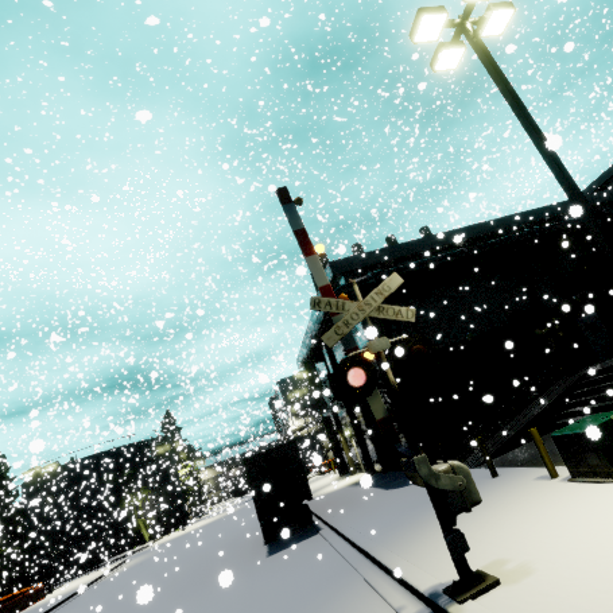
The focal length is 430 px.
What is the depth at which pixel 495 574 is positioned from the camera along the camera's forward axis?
682cm

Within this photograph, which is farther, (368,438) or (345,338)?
(368,438)

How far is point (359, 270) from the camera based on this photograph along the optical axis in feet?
67.2

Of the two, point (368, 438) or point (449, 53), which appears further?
point (368, 438)

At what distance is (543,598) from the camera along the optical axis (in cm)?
553

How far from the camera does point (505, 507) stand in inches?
388

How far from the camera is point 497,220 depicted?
23380 mm

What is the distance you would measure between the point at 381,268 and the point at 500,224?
7.54 metres

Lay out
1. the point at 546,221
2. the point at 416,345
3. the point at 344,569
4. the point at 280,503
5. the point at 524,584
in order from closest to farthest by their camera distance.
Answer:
1. the point at 524,584
2. the point at 416,345
3. the point at 344,569
4. the point at 280,503
5. the point at 546,221

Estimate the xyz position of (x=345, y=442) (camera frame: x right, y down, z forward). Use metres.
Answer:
(3.31, 10.39, 34.81)

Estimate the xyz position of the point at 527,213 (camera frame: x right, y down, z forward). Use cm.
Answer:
(1313, -553, 2374)

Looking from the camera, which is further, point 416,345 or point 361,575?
point 361,575

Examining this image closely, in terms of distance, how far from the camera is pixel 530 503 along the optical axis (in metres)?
9.38

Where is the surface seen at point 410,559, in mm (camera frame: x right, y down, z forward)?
(2197, 5113, 9234)

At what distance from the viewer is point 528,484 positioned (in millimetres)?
10851

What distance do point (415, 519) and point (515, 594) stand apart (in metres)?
6.77

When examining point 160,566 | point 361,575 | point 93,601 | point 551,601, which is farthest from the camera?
point 160,566

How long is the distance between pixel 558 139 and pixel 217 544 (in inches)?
1201

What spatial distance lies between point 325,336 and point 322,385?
31.5 metres

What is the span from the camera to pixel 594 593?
16.8 feet

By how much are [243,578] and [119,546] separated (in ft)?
165

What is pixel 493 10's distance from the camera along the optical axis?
8395 mm

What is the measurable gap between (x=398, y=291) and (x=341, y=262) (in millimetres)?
3497
